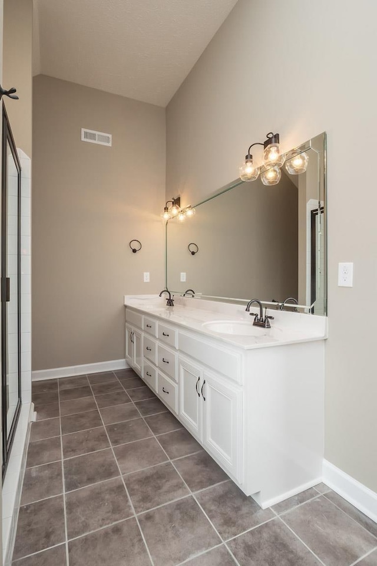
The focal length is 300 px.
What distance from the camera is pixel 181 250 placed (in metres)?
3.27

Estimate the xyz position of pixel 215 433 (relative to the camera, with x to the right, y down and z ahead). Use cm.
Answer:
(15, 80, 157)

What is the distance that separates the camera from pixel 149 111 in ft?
11.8

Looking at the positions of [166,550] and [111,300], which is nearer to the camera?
[166,550]

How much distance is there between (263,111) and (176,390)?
1997 millimetres

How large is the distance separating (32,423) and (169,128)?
3.36 m

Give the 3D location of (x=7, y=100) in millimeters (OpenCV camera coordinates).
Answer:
(-1297, -1305, 2117)

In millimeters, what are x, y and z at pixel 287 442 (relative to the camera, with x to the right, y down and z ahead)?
(488, 784, 1454)

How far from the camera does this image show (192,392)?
6.01ft

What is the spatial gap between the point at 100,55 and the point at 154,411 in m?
3.30

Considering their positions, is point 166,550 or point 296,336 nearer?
point 166,550

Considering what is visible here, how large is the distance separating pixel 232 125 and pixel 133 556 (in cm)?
266

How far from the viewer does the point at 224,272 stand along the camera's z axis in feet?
8.23

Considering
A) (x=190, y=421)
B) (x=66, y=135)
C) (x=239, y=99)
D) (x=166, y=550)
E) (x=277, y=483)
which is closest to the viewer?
(x=166, y=550)

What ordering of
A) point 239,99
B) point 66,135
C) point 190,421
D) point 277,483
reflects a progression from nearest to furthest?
point 277,483, point 190,421, point 239,99, point 66,135

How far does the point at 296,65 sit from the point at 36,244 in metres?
2.71

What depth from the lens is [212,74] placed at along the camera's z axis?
2635 millimetres

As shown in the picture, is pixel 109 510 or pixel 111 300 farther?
pixel 111 300

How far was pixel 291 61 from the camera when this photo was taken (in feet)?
5.83

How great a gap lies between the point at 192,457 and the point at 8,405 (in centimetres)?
114

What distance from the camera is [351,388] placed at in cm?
144

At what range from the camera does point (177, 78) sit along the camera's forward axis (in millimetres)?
3156

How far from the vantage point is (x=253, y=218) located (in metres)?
2.17
